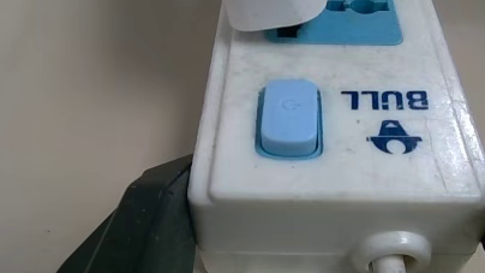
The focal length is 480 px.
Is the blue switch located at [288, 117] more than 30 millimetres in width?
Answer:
No
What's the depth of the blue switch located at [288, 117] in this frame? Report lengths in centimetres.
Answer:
The depth of the blue switch located at [288, 117] is 9.1 centimetres.
